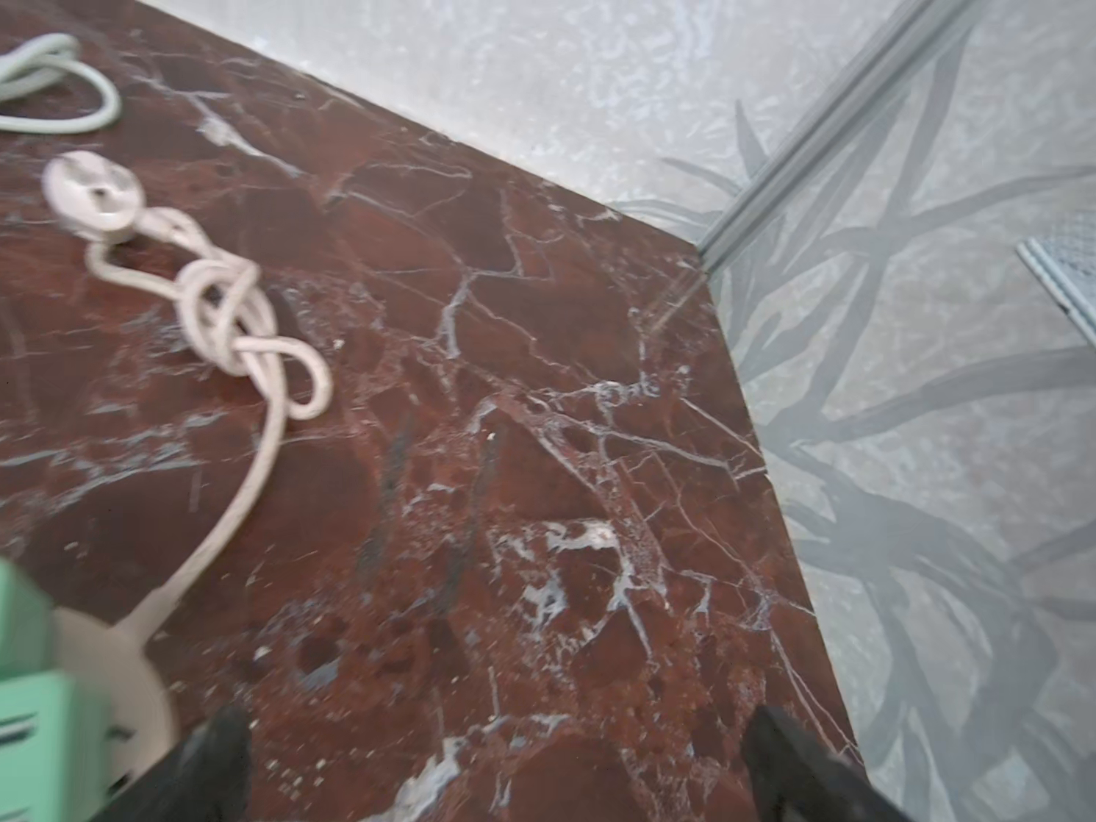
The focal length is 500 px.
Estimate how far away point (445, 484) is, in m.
0.275
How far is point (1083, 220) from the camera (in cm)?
30.1
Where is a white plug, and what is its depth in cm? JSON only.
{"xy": [92, 191], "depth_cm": 23.6}
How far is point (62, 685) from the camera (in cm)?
12.0
